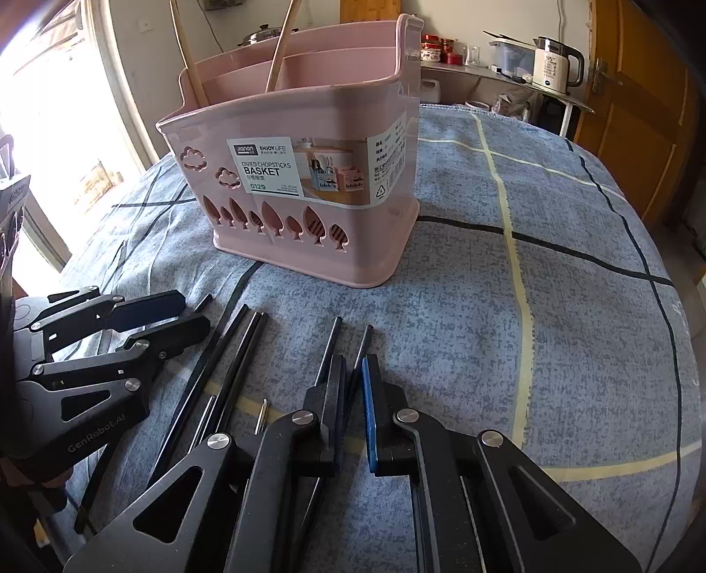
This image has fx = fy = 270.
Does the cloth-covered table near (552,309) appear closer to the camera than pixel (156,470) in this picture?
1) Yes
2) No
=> 2) No
